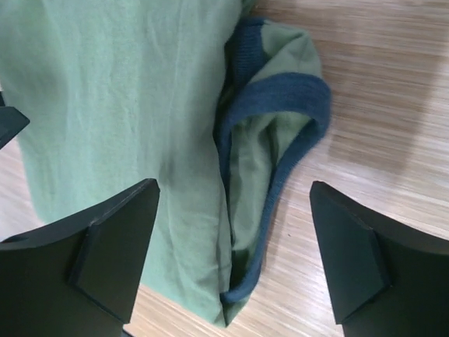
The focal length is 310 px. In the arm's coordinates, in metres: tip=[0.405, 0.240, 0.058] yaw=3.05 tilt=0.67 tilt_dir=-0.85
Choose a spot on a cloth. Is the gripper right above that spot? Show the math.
Cloth: pixel (138, 68)
Going straight down, the gripper lands at: (253, 167)
Gap right in the picture ≈ -0.058 m
Gap up in the picture ≈ 0.052 m
Picture right, in the arm's axes = (cos(yaw), sin(yaw)) = (cos(3.05), sin(3.05)) = (-0.996, 0.091)
Picture up, in the arm's axes = (-sin(yaw), cos(yaw)) = (-0.091, -0.996)
Move = gap right · picture right + gap up · picture up = -0.058 · (-0.996, 0.091) + 0.052 · (-0.091, -0.996) = (0.053, -0.057) m
New position = tip + move = (0.405, 0.240) + (0.053, -0.057) = (0.458, 0.183) m
Length of the move = √(0.053² + (-0.057)²) = 0.078 m
Lined up (within 0.02 m)? 0.078 ≥ 0.02, so no
